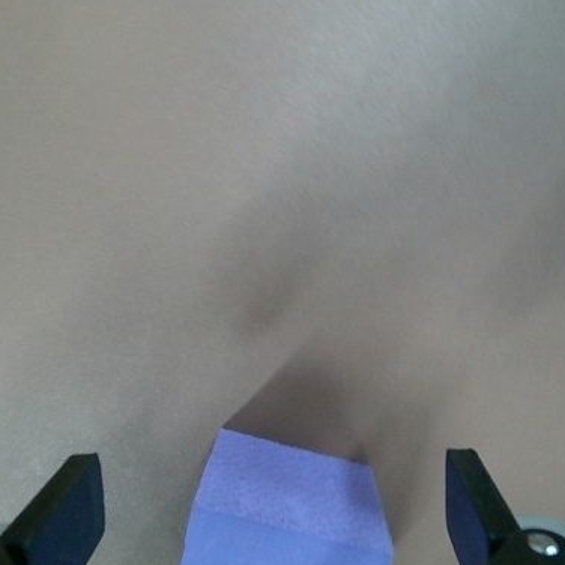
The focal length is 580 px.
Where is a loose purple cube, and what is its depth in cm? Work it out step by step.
Pixel: (283, 541)
Edges: (189, 515), (391, 562)
Span in pixels = sqrt((391 - 189)**2 + (562 - 515)**2) = 207 px
Physical span ~ 6.1 cm
Distance from the camera = focal length * physical span / span in pixels = 580 * 6.1 / 207 = 17.1 cm
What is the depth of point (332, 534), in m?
0.172
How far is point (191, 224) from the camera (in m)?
0.217
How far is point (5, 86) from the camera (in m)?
0.213
